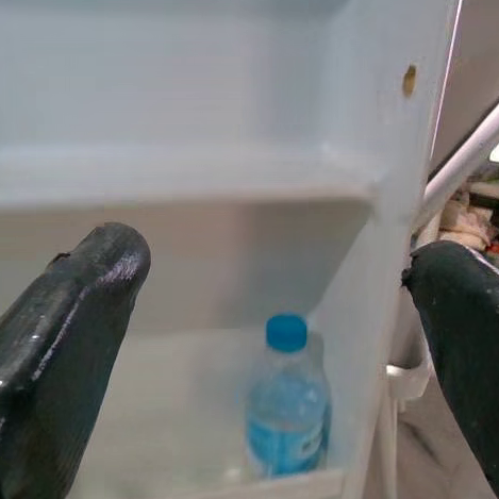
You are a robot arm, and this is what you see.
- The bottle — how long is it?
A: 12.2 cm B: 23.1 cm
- A
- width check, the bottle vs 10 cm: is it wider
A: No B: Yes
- A
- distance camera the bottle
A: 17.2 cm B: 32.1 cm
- B
